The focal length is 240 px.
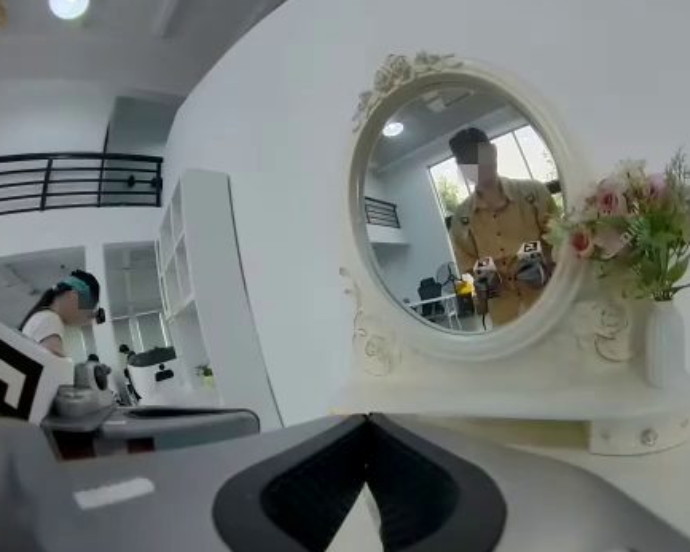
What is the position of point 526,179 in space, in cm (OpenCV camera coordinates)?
(32.0, -18.0, 35.0)

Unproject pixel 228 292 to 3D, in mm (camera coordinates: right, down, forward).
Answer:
(-542, 72, 1070)

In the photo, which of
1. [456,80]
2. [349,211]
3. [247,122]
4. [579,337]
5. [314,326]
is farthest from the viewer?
[247,122]

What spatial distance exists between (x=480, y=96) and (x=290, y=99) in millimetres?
666

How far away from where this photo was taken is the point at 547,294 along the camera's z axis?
1.081 feet

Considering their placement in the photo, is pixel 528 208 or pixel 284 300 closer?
pixel 528 208

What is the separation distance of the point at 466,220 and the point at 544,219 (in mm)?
148

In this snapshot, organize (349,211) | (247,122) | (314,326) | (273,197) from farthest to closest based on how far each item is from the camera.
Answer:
(247,122) → (273,197) → (314,326) → (349,211)

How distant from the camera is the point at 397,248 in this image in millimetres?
552

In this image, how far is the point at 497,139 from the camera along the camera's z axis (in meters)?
0.38

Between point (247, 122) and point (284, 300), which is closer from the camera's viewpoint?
point (284, 300)

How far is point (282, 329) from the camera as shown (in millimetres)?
907

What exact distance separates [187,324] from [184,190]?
857 millimetres

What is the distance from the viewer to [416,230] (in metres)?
0.52

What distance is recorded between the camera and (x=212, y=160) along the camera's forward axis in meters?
1.37

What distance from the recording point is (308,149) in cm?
71.5

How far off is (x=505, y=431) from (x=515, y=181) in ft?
1.54

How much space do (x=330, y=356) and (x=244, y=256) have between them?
66.7cm

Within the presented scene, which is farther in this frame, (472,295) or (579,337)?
(472,295)

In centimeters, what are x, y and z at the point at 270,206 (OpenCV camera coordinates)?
(-28.5, -26.4, 89.2)

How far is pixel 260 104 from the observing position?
3.062 feet

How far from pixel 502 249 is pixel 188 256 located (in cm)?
115.0

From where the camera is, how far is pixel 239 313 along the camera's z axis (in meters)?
1.08
